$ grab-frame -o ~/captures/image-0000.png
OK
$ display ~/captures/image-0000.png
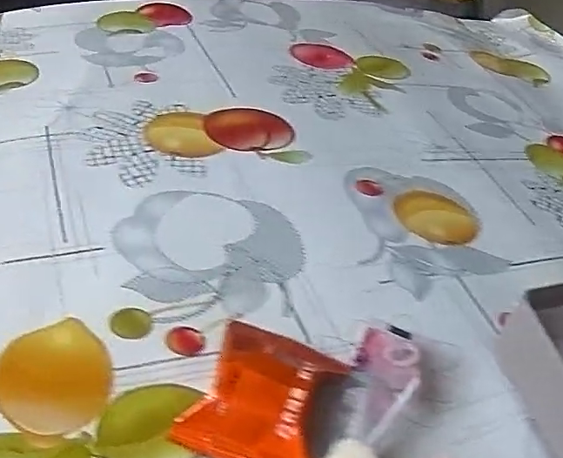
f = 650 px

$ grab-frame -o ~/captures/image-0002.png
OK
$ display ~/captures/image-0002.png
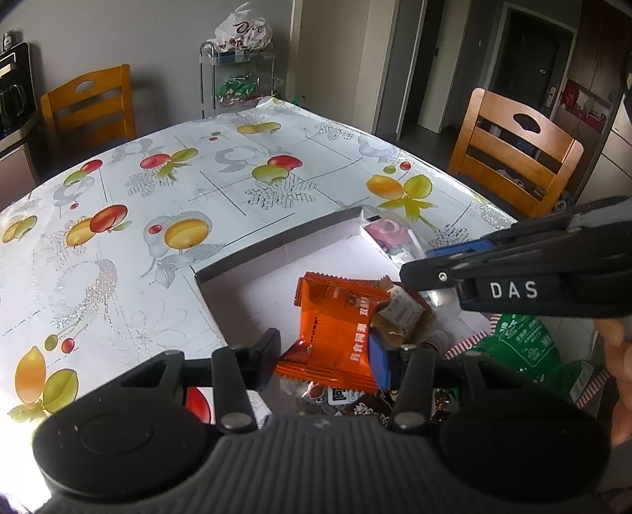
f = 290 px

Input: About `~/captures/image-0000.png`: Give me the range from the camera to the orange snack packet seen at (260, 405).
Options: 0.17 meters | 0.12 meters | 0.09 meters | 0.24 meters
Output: 0.24 meters
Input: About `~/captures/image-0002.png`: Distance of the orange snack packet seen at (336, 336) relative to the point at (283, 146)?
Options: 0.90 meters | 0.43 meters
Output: 0.43 meters
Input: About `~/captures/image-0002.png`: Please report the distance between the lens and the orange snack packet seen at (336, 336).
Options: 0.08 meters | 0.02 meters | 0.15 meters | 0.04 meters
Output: 0.15 meters
